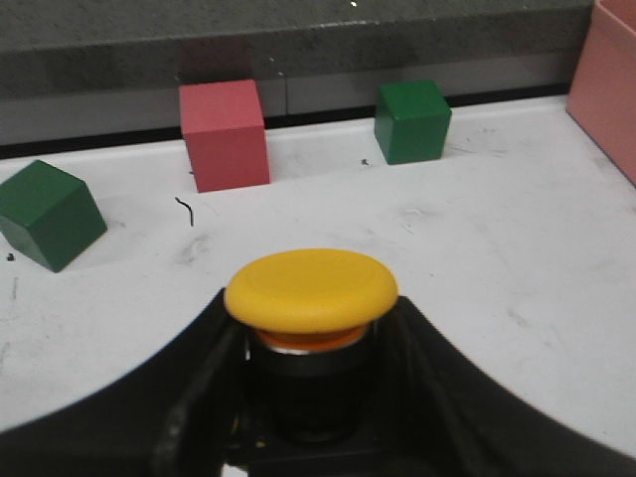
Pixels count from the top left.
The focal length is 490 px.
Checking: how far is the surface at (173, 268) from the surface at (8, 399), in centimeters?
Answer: I get 11.9 centimeters.
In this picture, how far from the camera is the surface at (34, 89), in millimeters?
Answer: The surface at (34, 89) sits about 381 millimeters away.
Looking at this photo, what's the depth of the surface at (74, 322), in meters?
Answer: 0.311 meters or so.
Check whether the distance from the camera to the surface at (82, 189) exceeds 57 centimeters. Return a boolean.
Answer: False
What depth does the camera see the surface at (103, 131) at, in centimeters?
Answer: It's about 42.6 centimeters away.
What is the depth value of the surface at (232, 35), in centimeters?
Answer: 37.6 centimeters, roughly.
